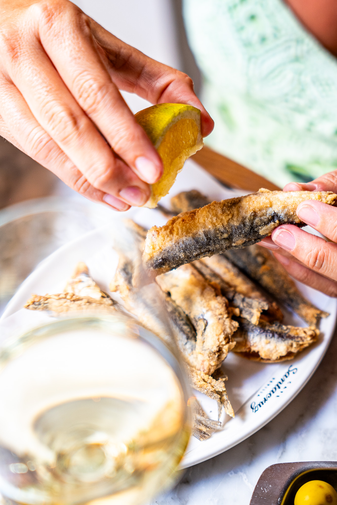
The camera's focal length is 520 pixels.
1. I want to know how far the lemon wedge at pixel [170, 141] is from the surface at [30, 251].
8.7 cm
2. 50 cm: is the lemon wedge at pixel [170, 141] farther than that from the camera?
No
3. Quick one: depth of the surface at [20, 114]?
25.2 cm
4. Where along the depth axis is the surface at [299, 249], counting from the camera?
30.9 cm
